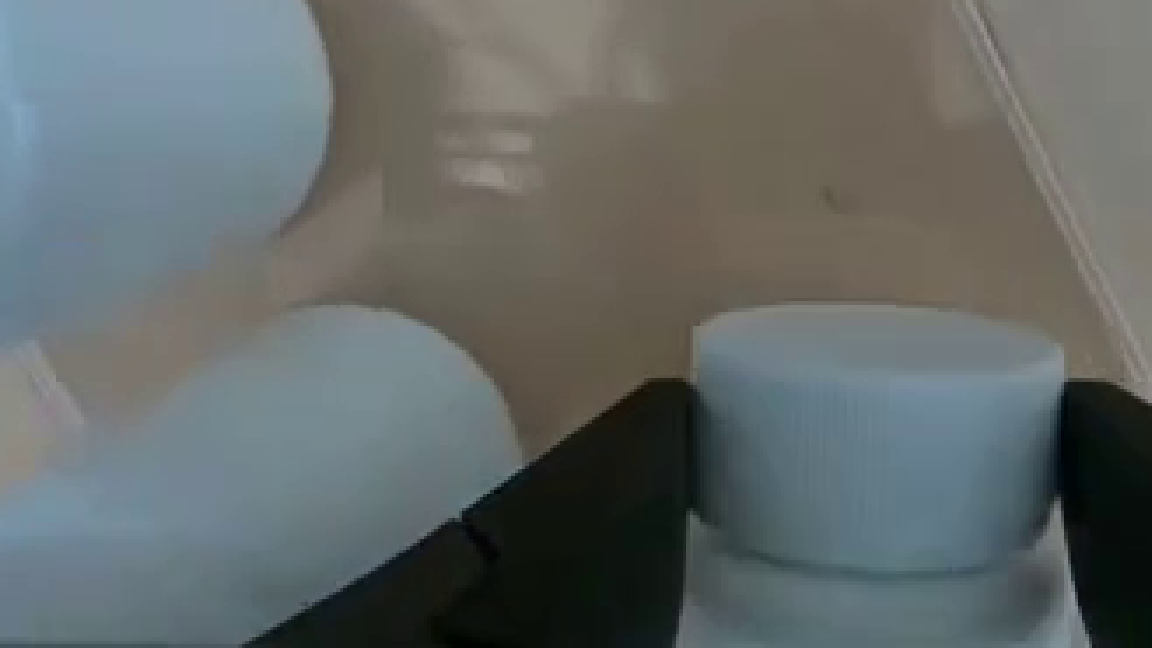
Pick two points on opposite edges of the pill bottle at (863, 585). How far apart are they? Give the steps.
Physical size ≈ 3.2 cm
Endpoints: (691, 576), (1066, 597)
Size in the image = √((1066 − 691)² + (597 − 576)²) = 376 px
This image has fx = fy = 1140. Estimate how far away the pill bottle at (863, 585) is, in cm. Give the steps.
Distance from the camera = focal length × physical size / size in the image = 1140 × 3.2 / 376 = 9.7 cm
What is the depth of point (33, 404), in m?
0.14
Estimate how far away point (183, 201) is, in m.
0.10
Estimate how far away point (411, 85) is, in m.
0.13
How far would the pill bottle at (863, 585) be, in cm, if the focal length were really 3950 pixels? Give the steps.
Distance from the camera = focal length × physical size / size in the image = 3950 × 3.2 / 376 = 33.6 cm
